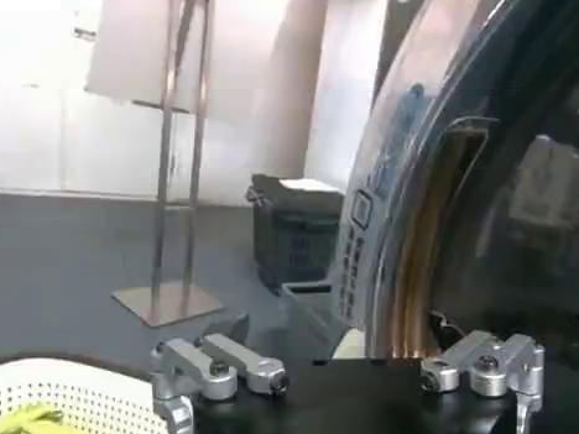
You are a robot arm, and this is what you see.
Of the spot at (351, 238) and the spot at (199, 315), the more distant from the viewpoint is the spot at (199, 315).
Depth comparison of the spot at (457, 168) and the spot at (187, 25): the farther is the spot at (187, 25).
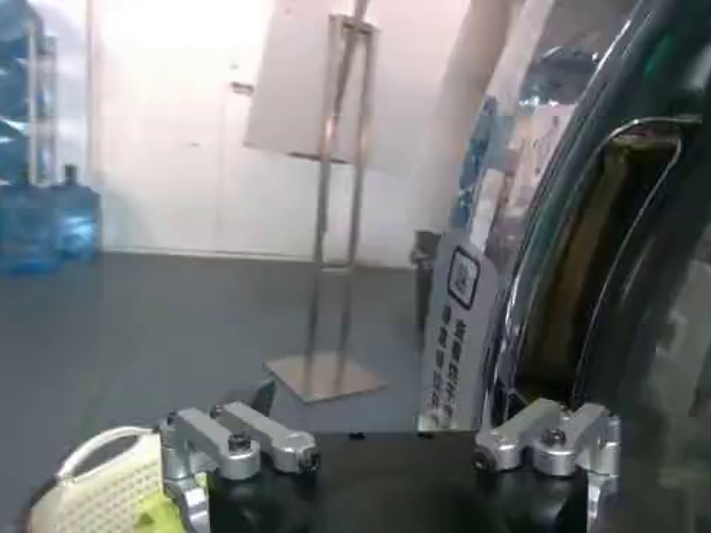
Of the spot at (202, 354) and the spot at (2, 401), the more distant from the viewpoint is the spot at (202, 354).
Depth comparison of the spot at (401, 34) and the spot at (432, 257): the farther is the spot at (432, 257).
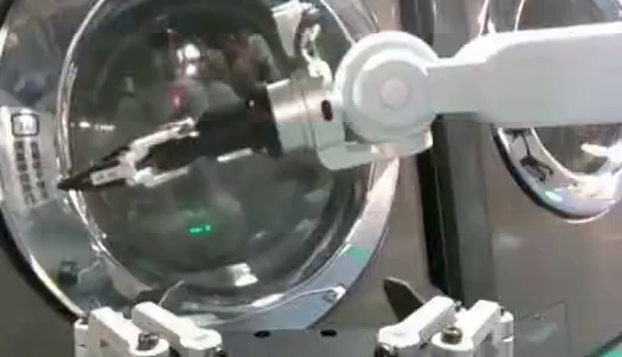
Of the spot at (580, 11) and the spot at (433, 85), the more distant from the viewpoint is the spot at (580, 11).
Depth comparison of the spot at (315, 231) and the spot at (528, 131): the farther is the spot at (528, 131).
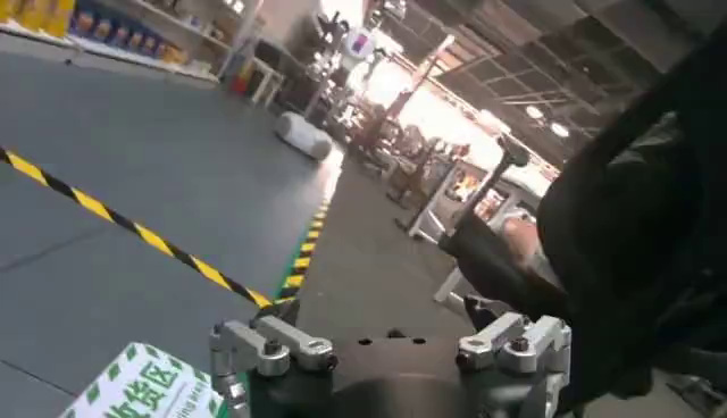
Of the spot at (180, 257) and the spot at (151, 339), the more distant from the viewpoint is the spot at (180, 257).
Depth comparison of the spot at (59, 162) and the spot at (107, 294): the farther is the spot at (59, 162).
